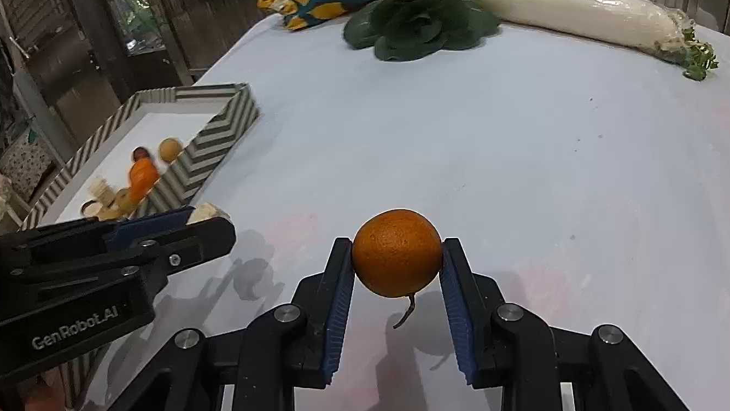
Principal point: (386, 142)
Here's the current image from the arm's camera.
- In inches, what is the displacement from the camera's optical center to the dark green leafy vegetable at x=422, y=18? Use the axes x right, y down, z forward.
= [1.4, -6.5, 14.0]
